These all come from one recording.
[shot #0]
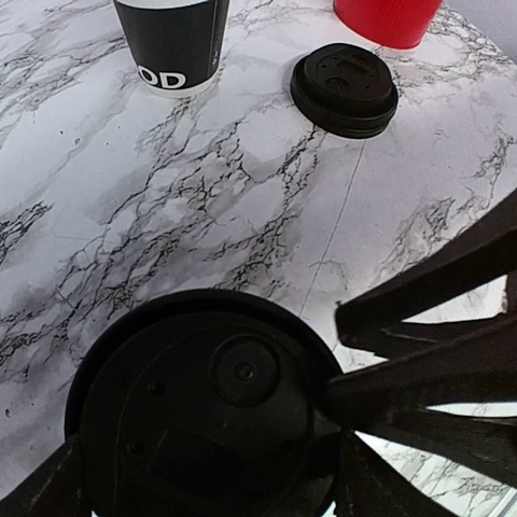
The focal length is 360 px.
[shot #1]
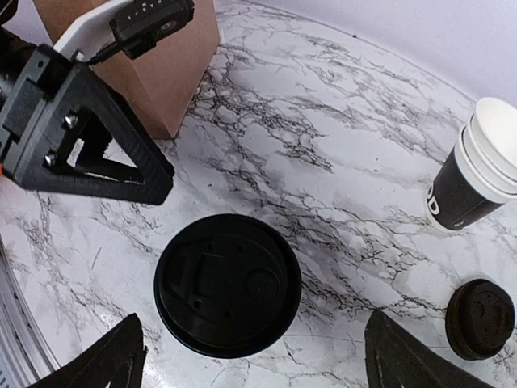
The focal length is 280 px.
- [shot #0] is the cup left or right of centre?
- Left
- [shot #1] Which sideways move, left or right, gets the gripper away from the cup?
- Left
